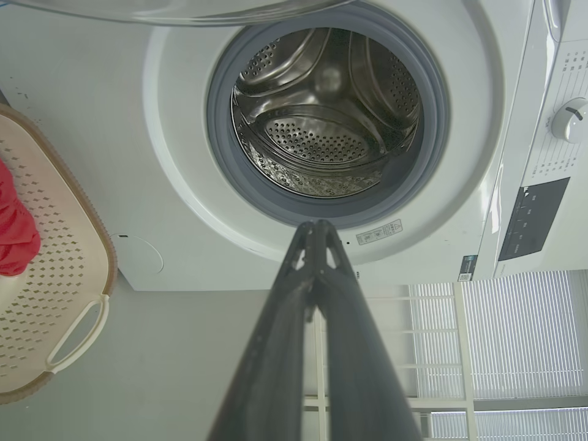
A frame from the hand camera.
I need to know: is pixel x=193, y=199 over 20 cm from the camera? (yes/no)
Yes
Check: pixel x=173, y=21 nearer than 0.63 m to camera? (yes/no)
Yes
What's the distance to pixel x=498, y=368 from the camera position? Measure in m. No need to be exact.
1.72 m
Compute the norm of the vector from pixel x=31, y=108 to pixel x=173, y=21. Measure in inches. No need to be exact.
10 in
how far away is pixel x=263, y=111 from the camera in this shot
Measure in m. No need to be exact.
0.82 m
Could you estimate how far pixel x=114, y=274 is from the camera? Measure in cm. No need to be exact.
49 cm
